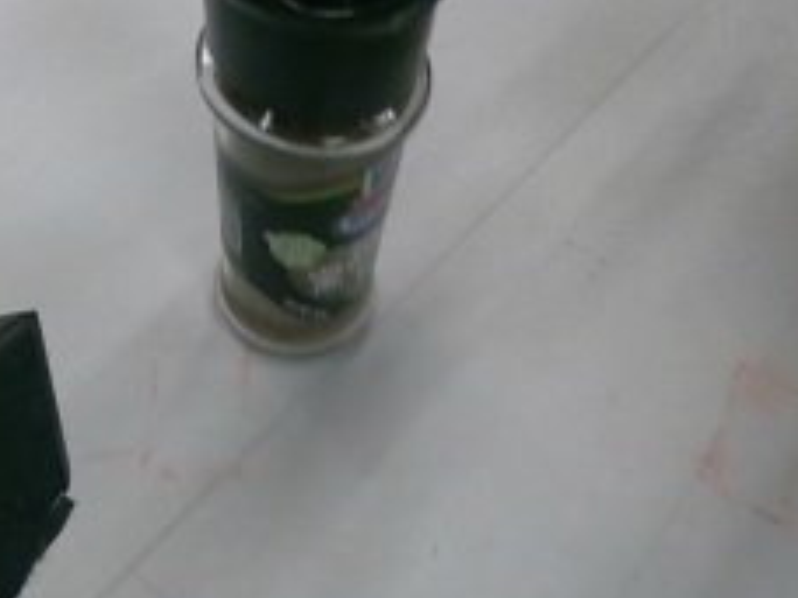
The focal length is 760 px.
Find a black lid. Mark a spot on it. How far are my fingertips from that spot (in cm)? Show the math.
Where the fingertips would meet: pixel (429, 380), depth: about 10.8 cm
Black lid: pixel (320, 54), depth: about 11.3 cm
Forward = object depth - fingertip depth = 11.3 - 10.8 = 0.5 cm
Right of the fingertips: about -1.6 cm
Down from the fingertips: about -4.9 cm
Distance = sqrt(forward^2 + right^2 + down^2) = sqrt(0.5^2 + (-1.6)^2 + (-4.9)^2) = 5.2 cm
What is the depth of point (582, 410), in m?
0.205
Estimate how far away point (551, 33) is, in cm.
26.9
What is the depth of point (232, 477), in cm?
18.1
